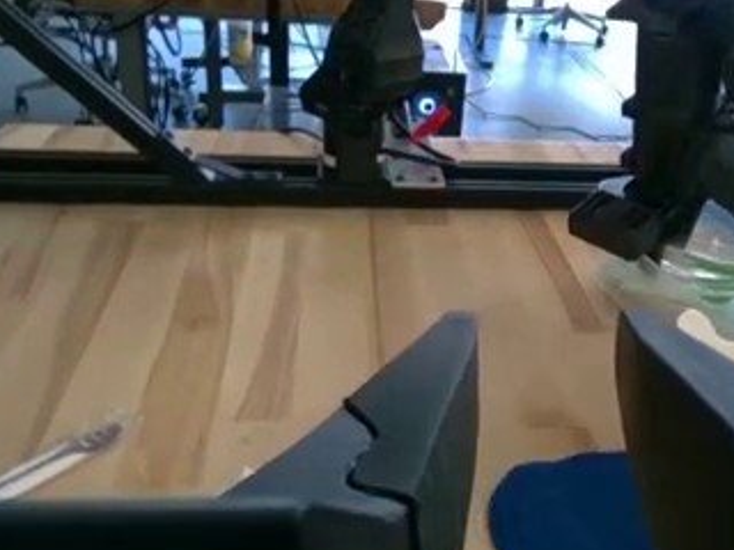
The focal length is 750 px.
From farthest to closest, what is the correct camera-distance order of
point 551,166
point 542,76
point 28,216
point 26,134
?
point 542,76
point 26,134
point 551,166
point 28,216

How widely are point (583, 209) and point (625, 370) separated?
40.1 centimetres

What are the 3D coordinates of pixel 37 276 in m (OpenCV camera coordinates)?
(-0.233, -0.001, 0.585)

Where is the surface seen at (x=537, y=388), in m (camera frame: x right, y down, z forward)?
(0.111, 0.073, 0.477)

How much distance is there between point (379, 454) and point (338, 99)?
0.605 meters

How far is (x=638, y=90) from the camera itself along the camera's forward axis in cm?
45.4

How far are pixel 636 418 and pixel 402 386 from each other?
3.3cm

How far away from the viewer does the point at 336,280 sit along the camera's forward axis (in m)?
0.589

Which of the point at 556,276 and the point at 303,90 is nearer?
the point at 556,276

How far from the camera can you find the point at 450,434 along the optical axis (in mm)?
79

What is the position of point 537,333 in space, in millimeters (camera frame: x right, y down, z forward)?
(124, 42, 530)

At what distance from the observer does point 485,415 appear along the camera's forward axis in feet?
1.497

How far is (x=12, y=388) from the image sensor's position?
479 mm

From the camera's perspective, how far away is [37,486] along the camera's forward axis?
41.1cm

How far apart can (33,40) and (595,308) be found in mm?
481

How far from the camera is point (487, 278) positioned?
596 millimetres

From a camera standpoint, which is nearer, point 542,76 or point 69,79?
point 69,79

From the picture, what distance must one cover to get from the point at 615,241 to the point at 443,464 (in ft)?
1.372

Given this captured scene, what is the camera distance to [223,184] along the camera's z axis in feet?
2.255

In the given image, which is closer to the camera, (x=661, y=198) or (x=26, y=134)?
(x=661, y=198)

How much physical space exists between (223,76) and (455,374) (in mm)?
3123

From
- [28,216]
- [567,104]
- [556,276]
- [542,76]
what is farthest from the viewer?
[542,76]

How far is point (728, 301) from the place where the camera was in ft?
1.518
